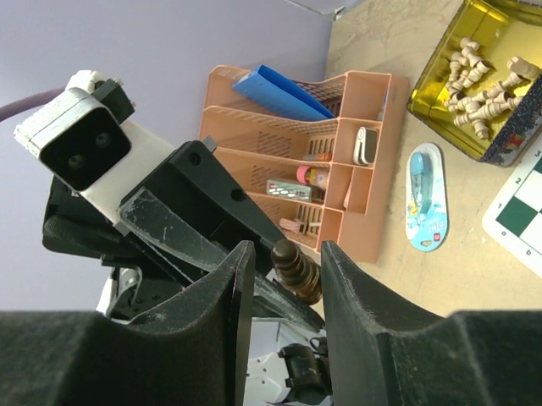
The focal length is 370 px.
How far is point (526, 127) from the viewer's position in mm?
405

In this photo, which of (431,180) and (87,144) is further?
(431,180)

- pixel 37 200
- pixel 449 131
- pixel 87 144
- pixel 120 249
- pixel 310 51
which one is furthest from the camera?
pixel 310 51

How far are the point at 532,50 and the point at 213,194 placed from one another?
450mm

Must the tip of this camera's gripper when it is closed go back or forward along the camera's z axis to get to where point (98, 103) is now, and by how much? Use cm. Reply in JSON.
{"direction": "forward", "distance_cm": 4.4}

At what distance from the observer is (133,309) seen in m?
0.323

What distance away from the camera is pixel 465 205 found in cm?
49.0

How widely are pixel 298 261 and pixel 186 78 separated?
29.61 inches

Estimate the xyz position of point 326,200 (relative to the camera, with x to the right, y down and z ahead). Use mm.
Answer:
(99, -5, 652)

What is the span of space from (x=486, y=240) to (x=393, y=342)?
488 mm

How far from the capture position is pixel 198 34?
81.5cm

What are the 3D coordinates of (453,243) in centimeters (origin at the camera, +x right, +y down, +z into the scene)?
(25.6, 5.6, 49.9)

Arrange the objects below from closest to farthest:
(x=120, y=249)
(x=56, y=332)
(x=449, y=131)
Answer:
(x=56, y=332)
(x=120, y=249)
(x=449, y=131)

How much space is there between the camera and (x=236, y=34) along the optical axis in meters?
0.848

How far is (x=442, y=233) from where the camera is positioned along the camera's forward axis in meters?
0.517

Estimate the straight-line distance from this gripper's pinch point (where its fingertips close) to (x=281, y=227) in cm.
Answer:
74.4

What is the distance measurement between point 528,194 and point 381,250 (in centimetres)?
26.3

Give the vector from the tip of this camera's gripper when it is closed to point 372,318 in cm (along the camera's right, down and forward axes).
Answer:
(1.2, 0.4, -8.1)

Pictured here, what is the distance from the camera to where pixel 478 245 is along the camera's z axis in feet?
1.522

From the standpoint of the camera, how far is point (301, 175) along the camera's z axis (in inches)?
31.67

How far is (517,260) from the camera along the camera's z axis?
415mm

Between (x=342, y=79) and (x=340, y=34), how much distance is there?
260 millimetres

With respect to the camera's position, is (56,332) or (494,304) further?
(494,304)

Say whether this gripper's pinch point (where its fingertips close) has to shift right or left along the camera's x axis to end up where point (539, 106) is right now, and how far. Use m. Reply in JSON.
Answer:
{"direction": "right", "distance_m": 0.292}

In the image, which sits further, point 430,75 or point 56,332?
point 430,75

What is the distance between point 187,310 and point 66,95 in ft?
0.545

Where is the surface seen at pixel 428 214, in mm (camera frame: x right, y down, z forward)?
(239, 17, 543)
